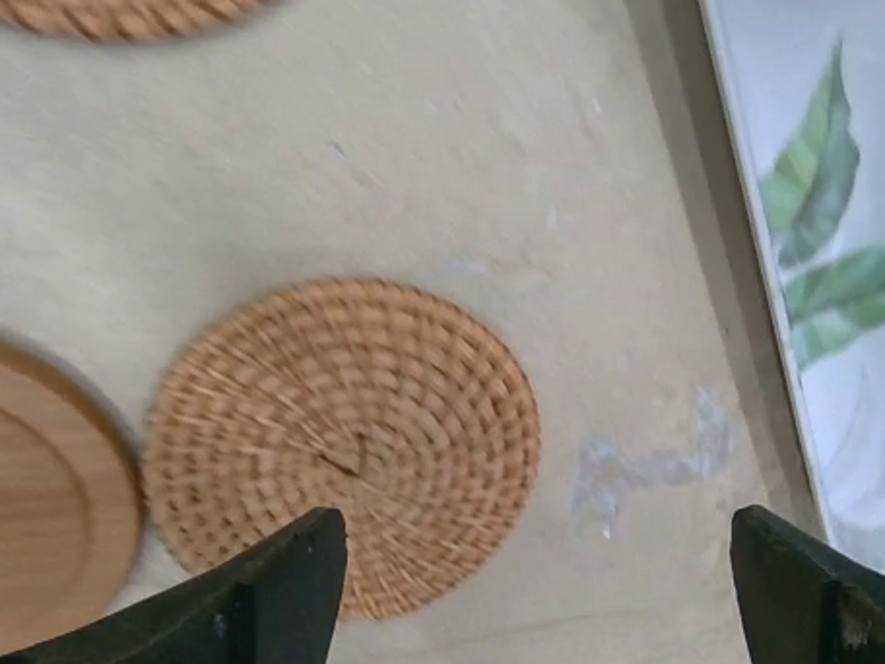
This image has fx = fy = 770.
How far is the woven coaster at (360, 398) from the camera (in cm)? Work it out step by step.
Physical size ≈ 9.6 cm
Edge pixels: (161, 386), (524, 499)
Size in pixels = √((524 - 161)² + (499 - 386)²) = 380 px
Distance from the camera = focal length × physical size / size in pixels = 770 × 9.6 / 380 = 19.5 cm
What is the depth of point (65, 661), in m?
0.077
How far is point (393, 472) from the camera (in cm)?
19.9
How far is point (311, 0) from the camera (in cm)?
15.0
